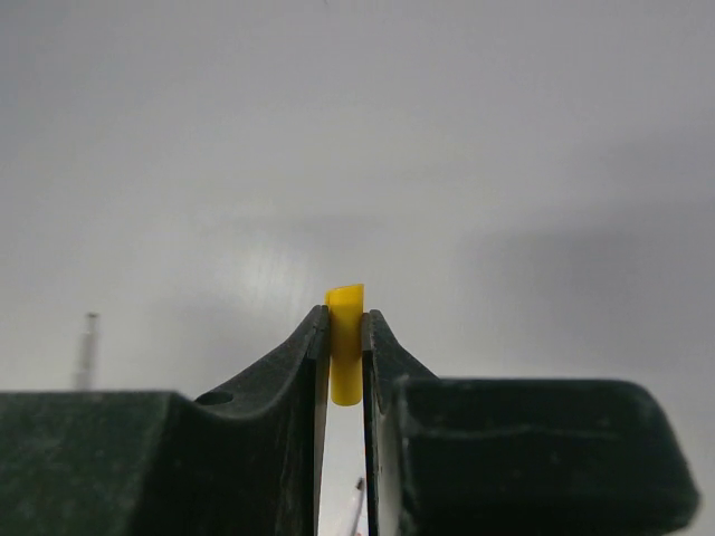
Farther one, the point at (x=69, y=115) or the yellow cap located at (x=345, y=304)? the point at (x=69, y=115)
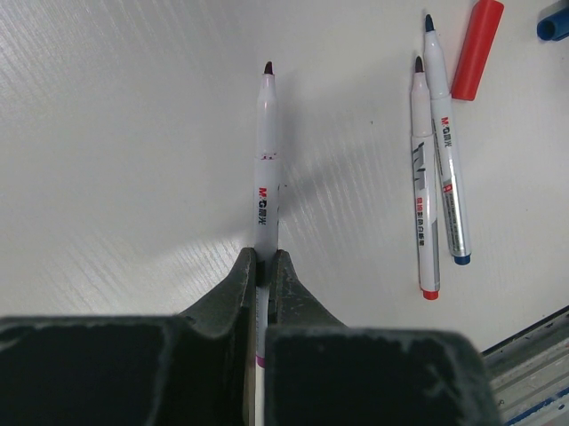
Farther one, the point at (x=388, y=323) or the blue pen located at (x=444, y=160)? the point at (x=388, y=323)
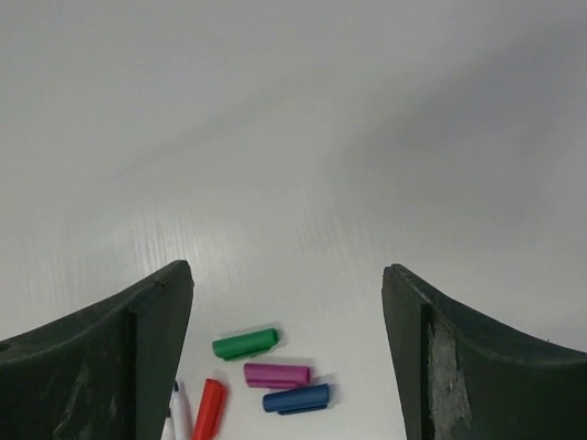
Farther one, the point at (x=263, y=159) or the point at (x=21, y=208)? the point at (x=21, y=208)
